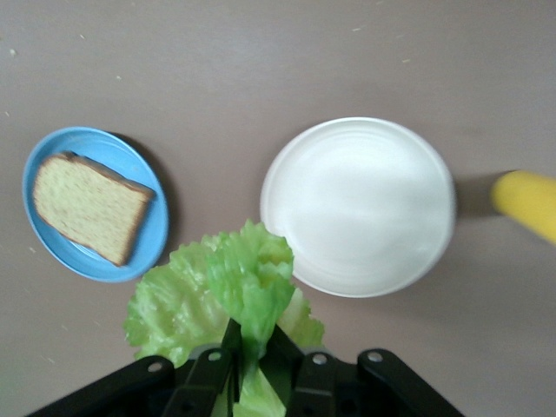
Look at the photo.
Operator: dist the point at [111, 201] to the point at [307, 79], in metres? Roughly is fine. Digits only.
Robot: 0.28
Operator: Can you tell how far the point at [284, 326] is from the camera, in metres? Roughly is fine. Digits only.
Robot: 0.16
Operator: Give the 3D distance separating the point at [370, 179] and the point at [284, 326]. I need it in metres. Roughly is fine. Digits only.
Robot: 0.25
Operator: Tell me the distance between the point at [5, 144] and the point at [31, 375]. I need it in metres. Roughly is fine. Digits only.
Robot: 0.38
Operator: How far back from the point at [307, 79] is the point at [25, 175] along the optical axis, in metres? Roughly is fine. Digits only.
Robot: 0.07
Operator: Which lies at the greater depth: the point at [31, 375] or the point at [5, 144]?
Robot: point at [31, 375]
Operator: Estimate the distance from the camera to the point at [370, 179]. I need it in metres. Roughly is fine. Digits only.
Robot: 0.37
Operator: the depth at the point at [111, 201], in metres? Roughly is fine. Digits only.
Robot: 0.41
